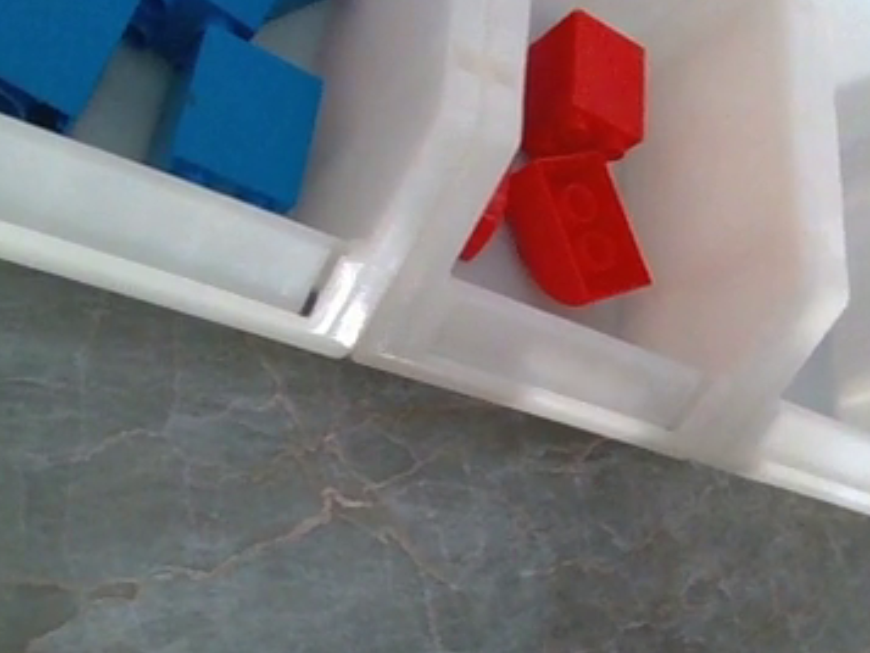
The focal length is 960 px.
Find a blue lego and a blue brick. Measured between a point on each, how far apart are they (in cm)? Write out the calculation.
Blue lego: pixel (20, 45), depth: about 20.2 cm
Blue brick: pixel (237, 123), depth: about 22.8 cm
Gap across the image: about 4.0 cm
Depth gap = 22.8 - 20.2 = 2.6 cm
Distance = sqrt(gap across the image^2 + depth gap^2) = sqrt(4.0^2 + 2.6^2) = 4.8 cm
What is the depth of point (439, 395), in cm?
28.4
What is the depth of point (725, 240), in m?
0.302
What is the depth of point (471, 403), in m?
0.290
